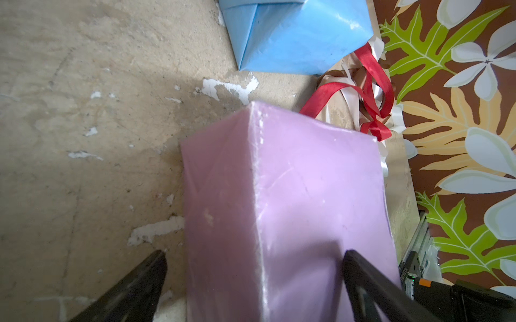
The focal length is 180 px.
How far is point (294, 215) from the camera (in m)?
0.076
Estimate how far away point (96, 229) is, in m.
0.094
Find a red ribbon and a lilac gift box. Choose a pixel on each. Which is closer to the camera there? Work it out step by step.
Red ribbon: pixel (325, 92), depth ~ 20.5 cm
Lilac gift box: pixel (285, 195), depth ~ 7.5 cm
Compare the depths: 7.5 < 20.5
Closer to the camera: lilac gift box
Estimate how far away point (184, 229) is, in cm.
12.0
